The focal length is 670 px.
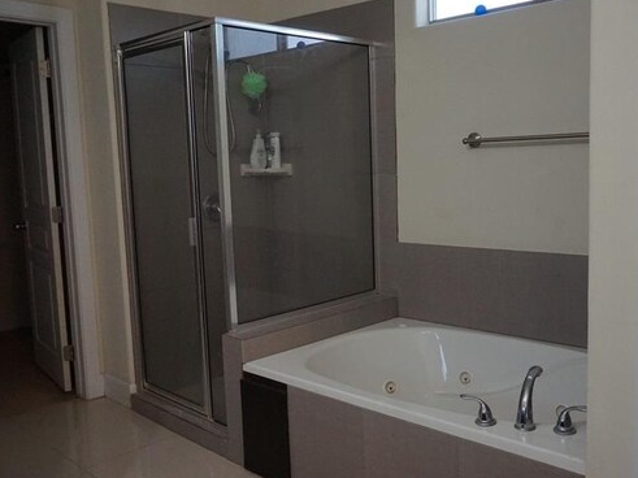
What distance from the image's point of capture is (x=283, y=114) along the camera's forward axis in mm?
3152

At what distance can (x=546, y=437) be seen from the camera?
6.06ft

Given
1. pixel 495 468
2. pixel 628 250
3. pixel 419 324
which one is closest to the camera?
pixel 628 250

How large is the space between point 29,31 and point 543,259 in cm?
288

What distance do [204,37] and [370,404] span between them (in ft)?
5.50

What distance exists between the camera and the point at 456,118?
2.98 metres

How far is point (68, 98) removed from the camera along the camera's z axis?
3.48 meters

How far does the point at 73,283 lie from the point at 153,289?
527mm

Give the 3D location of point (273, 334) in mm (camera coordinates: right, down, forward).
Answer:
(-191, 403, 2818)

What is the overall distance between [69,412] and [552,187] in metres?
2.63

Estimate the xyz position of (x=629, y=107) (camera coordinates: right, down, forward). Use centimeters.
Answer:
(65, -27, 137)

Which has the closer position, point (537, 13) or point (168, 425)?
point (537, 13)

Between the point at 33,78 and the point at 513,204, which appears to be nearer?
the point at 513,204

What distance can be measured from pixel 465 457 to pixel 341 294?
1419 millimetres

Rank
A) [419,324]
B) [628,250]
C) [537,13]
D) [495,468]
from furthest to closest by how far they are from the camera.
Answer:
[419,324], [537,13], [495,468], [628,250]

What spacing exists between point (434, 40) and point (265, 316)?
146cm

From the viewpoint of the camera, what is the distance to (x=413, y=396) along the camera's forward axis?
294cm

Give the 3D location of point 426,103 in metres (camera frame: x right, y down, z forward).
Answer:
(0.50, -0.63, 3.08)

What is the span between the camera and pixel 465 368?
295 cm

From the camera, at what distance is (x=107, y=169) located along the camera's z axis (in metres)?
3.44

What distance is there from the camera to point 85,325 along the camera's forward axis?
3636 millimetres

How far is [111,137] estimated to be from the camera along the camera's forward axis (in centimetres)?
337

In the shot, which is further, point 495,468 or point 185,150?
point 185,150
